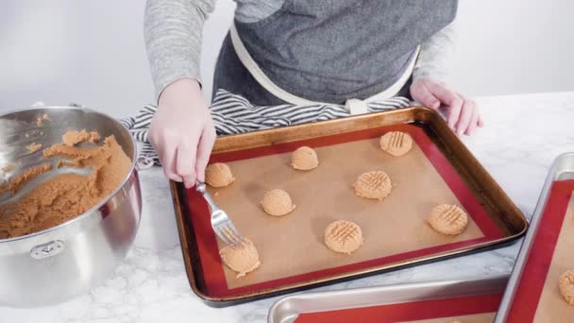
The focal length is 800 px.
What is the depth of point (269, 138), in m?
1.230
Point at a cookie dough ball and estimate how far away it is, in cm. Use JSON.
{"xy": [373, 185], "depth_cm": 112.9}
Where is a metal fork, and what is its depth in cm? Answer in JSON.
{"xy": [221, 220], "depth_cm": 106.6}
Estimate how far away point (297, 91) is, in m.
1.383
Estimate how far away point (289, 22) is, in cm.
127.3
